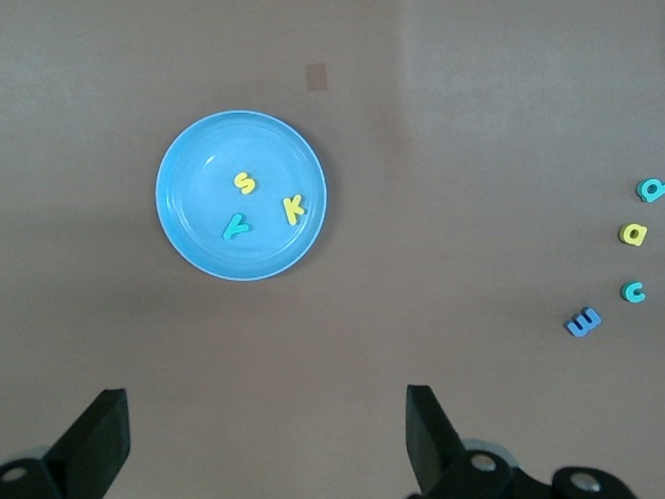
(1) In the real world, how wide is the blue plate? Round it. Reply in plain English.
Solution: The blue plate: about 20 centimetres.
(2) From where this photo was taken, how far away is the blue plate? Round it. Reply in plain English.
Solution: It's roughly 56 centimetres from the lens.
